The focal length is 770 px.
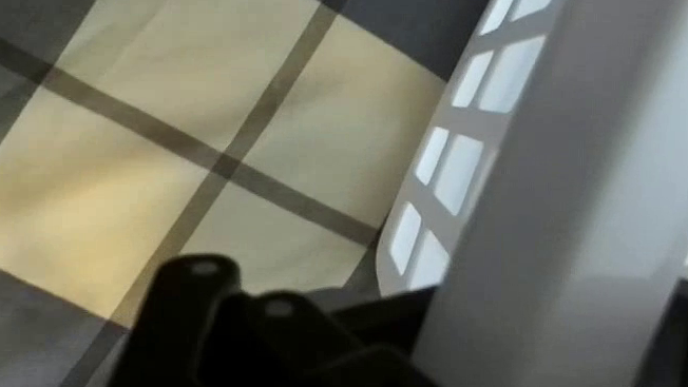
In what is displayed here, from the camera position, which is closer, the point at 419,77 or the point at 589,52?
the point at 589,52

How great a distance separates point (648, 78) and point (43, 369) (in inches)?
11.87

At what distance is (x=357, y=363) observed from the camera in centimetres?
10.0

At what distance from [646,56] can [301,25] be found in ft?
0.778

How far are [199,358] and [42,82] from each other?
230mm

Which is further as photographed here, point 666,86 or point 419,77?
point 419,77

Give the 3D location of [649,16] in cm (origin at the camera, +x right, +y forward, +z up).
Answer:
(4.1, 10.1, 2.4)

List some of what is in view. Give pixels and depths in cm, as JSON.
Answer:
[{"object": "laundry basket", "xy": [630, 65], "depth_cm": 10.2}]

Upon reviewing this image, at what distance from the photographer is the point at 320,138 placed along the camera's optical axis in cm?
33.7

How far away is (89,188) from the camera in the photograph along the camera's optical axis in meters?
0.321

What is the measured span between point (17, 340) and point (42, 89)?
0.347 feet

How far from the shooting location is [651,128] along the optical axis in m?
0.102

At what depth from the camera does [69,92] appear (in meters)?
0.311

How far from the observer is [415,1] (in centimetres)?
33.3

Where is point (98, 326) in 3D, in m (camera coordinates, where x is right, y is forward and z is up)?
(-0.104, 0.336, -0.056)

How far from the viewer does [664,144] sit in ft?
0.338

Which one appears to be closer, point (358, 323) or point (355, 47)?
point (358, 323)

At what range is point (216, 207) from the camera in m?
0.335
